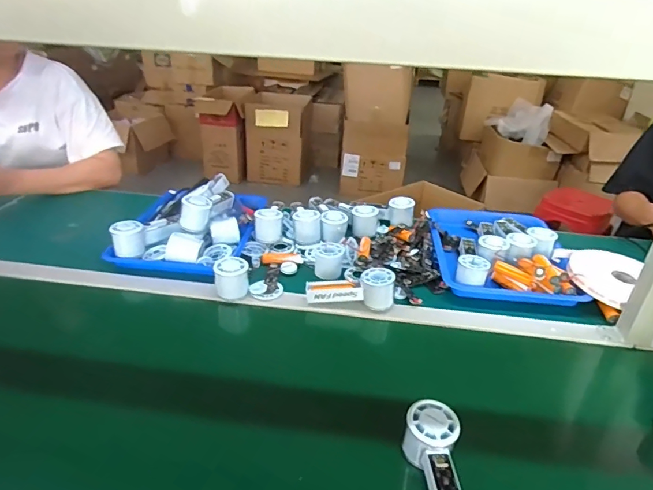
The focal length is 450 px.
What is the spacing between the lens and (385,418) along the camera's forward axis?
685mm

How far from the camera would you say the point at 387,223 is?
1.039 m

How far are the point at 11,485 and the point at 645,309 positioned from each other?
1007 mm

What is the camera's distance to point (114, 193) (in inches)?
39.91

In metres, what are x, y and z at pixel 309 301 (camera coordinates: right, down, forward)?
(-0.030, 0.097, 0.770)

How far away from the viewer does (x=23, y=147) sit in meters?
1.113

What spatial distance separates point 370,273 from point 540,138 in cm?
226.2

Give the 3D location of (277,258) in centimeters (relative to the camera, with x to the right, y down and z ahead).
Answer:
(-9.6, 2.7, 87.7)

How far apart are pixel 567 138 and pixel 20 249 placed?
250.1cm

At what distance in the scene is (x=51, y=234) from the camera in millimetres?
949

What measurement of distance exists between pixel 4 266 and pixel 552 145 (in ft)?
8.459

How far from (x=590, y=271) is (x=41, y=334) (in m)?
1.324

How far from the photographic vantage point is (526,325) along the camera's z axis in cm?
77.2

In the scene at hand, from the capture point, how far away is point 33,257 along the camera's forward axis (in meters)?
0.926

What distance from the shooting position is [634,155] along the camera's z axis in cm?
118.4

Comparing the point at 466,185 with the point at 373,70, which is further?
the point at 466,185

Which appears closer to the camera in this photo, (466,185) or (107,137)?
(107,137)

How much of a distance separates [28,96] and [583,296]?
1284 mm

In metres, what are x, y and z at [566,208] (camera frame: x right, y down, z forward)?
(1.081, -0.165, 2.029)

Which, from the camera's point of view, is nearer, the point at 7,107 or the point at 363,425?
the point at 363,425

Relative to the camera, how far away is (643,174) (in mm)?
1167

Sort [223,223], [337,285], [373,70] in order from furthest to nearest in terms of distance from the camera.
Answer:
1. [373,70]
2. [223,223]
3. [337,285]

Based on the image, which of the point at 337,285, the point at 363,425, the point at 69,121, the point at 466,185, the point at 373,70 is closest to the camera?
the point at 363,425
